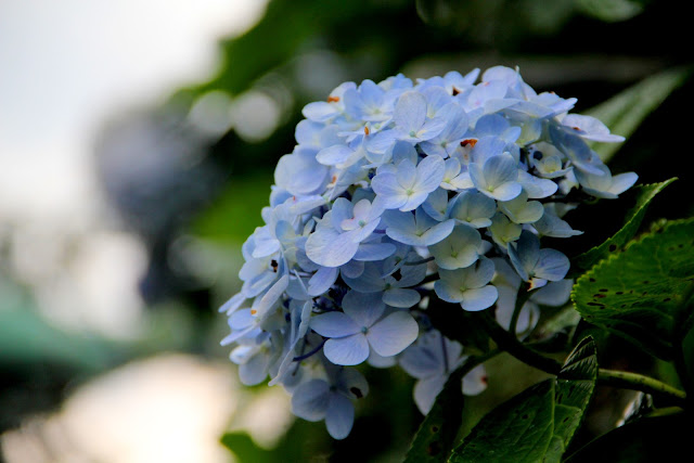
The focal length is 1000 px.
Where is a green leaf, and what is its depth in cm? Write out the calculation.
Position in the image: (624, 230)
Edges: (575, 273), (672, 178)
Size in pixels = √((672 − 575)² + (273 − 178)²) = 136 px
Physical size ≈ 4.9 cm
Distance = focal length × physical size ÷ size in pixels = 1000 × 4.9 ÷ 136 = 36.0 cm
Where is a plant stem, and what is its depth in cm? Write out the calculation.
Position in the image: (641, 385)
Edges: (598, 372), (685, 397)
Size in pixels = √((685 − 598)² + (397 − 372)²) = 91 px
Physical size ≈ 3.4 cm
Distance = focal length × physical size ÷ size in pixels = 1000 × 3.4 ÷ 91 = 37.4 cm
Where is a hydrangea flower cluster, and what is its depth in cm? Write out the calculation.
Position in the image: (409, 232)
Edges: (240, 375), (575, 99)
Size in pixels = √((575 − 240)² + (375 − 99)²) = 434 px
Physical size ≈ 15.9 cm
Distance = focal length × physical size ÷ size in pixels = 1000 × 15.9 ÷ 434 = 36.6 cm
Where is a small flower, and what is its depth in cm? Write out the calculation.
Position in the image: (363, 330)
Edges: (316, 332), (416, 326)
Size in pixels = √((416 − 316)² + (332 − 326)²) = 100 px
Physical size ≈ 3.6 cm
Distance = focal length × physical size ÷ size in pixels = 1000 × 3.6 ÷ 100 = 36.0 cm
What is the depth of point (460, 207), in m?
0.35
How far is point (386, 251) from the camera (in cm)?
34.9
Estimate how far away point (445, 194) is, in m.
0.35
